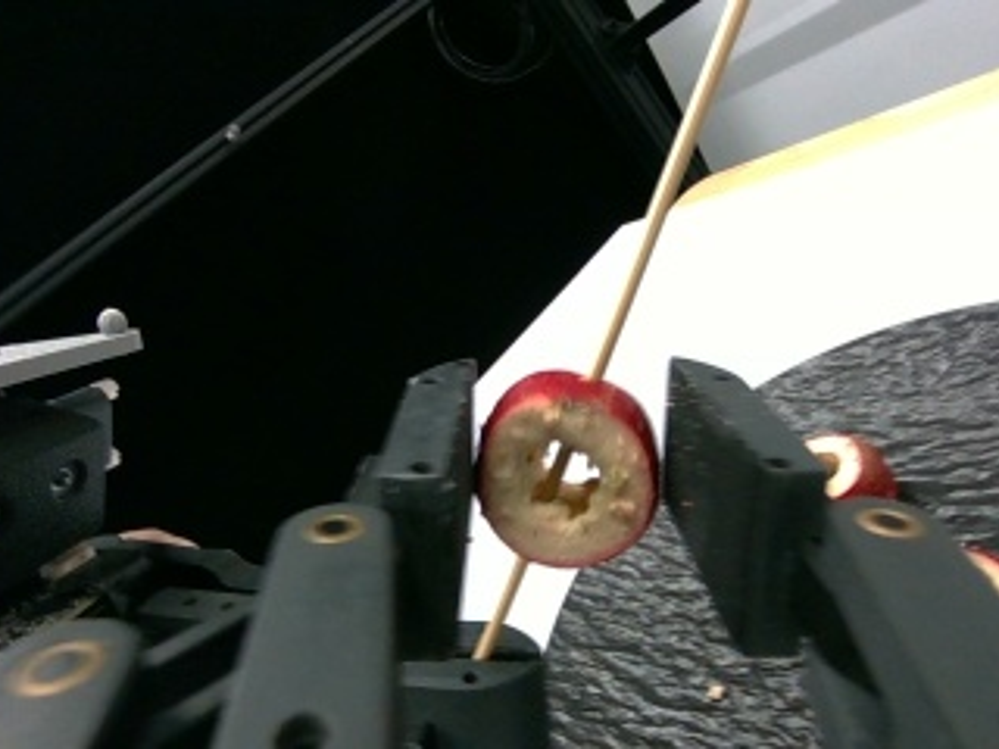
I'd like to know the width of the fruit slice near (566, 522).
2.2 centimetres
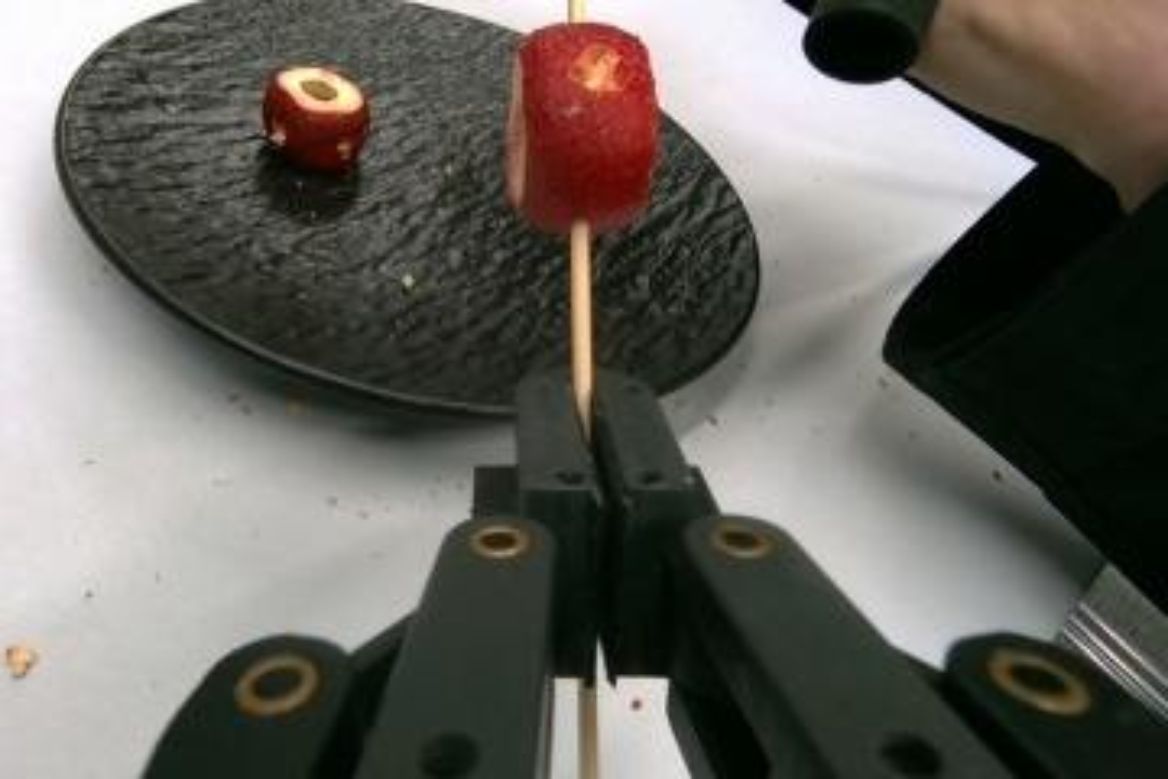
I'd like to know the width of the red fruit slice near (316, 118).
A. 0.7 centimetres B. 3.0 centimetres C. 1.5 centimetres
B
